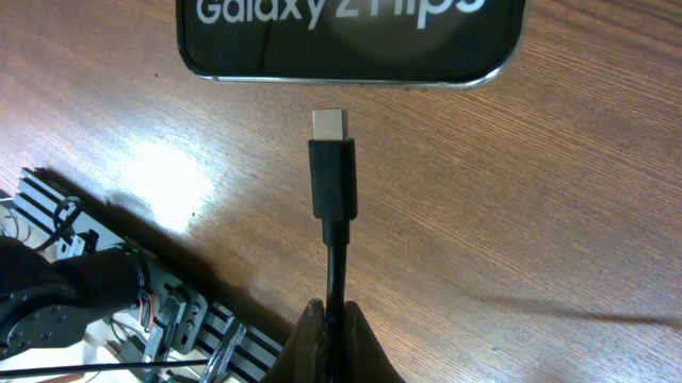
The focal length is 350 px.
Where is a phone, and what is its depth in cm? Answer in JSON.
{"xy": [410, 43], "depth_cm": 6.3}
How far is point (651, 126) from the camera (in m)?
0.228
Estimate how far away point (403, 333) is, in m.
0.290
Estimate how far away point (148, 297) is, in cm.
33.3
